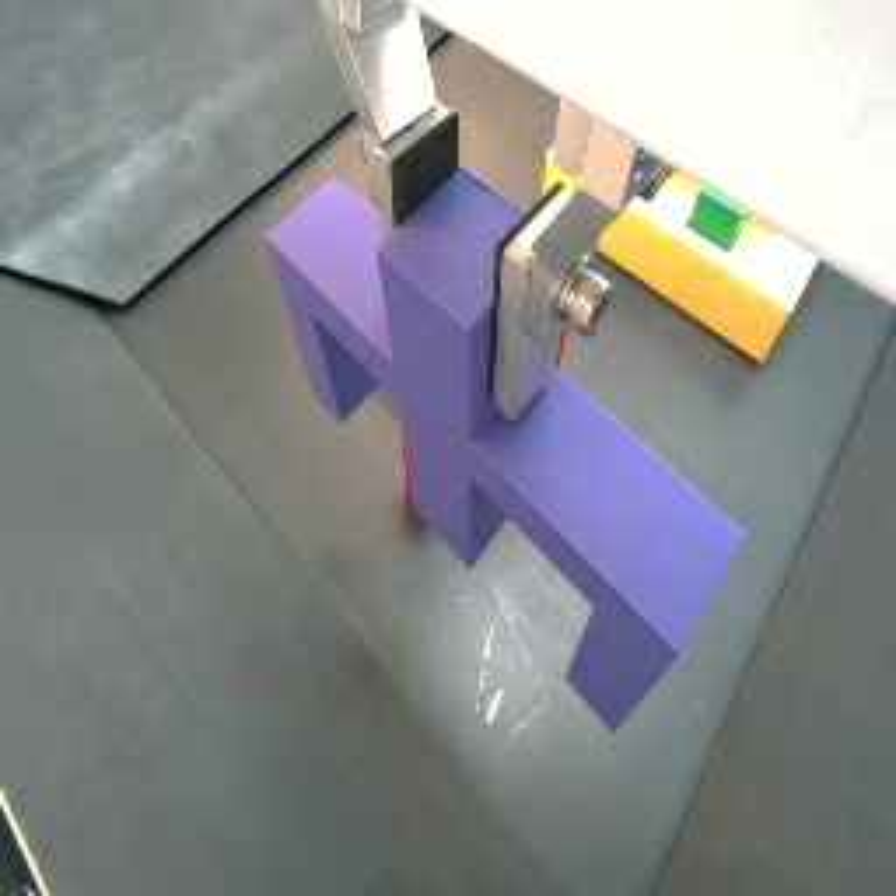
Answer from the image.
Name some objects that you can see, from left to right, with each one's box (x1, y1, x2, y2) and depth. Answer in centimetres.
black rubber mat: [0, 0, 350, 304], 51.0 cm
yellow block: [598, 178, 816, 364], 43.6 cm
green block: [690, 189, 746, 252], 44.2 cm

